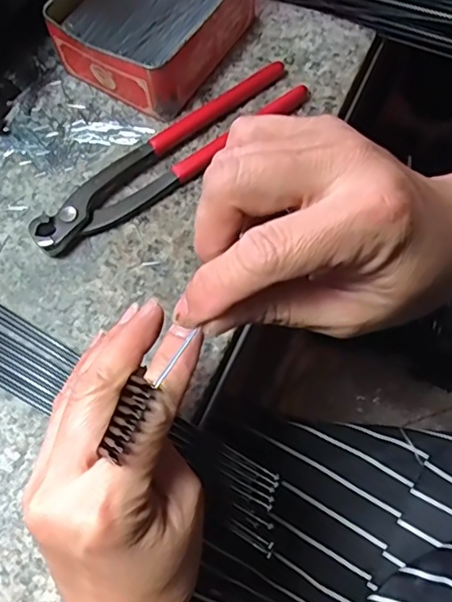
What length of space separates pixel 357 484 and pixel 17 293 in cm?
27.8

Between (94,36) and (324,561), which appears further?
(324,561)

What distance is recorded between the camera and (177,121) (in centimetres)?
36.3

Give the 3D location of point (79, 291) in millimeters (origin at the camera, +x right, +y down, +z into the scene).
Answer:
(-87, -6, 321)

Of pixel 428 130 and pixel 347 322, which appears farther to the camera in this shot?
pixel 428 130

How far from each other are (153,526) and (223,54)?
0.30 meters

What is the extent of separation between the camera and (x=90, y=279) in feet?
1.06

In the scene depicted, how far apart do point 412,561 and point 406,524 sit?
0.078ft

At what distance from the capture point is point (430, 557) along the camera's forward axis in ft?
1.23

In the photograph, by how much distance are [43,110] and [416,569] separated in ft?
1.30

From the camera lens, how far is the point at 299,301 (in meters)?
0.20

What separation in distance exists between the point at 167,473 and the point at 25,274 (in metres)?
0.17

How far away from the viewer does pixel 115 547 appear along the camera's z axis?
0.18 m

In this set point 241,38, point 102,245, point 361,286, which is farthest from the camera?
point 241,38

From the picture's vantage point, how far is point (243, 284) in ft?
0.57

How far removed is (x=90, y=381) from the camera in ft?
0.66

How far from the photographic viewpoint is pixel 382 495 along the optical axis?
40.9cm

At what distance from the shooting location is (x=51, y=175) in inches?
13.82

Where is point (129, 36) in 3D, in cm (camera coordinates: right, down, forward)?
(-6.3, -17.4, 35.3)

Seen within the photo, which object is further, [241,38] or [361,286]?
[241,38]

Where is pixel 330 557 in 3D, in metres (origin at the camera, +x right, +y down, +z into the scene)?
(0.074, 0.184, 0.401)

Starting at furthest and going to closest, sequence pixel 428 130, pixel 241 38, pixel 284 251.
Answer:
pixel 428 130 → pixel 241 38 → pixel 284 251

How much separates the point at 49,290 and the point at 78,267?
0.02 m
